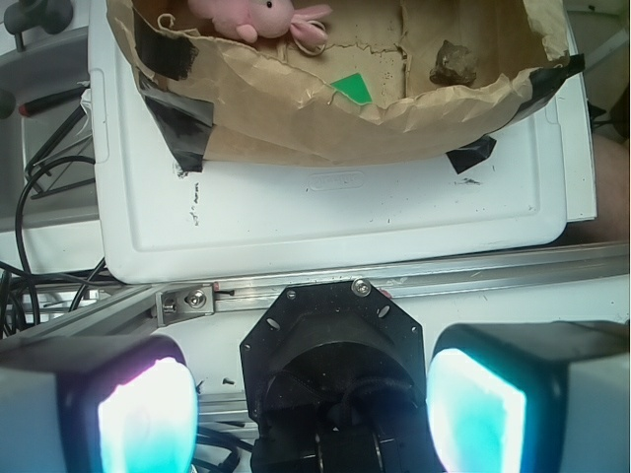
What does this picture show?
It shows a robot gripper's view of an open cardboard box with a few small items in it, resting on a white plastic lid.
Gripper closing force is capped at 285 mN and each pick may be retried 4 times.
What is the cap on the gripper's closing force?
The closing force is capped at 285 mN.
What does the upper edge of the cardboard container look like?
It is uneven and wrinkled, with a torn, ragged look.
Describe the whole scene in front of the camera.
A worn cardboard box patched with black tape sits on a white plastic surface, holding a pink toy, a green piece and a small brownish lump. Below it are metal rails and a black mount, with two glowing gripper fingers at the bottom corners. Black cables lie to the left near a gray bin.
Depth to the box wall at [295, 117], please. Use metres. Roughly is fine. Use a full sentence.
The z-distance from the camera to the box wall at [295, 117] is 0.16 m.
What depth would a depth sensor at the camera report for the bunny at [257, 17] (metres)? Roughly is fine. Use a full sentence.
The estimated depth of the bunny at [257, 17] from the camera is 0.25 m.
How far away does point [420, 289] sit from the point where this was shot (metres)? Roughly is fine. Use a full sentence.
Looking through the camera, point [420, 289] is about 0.29 m away.
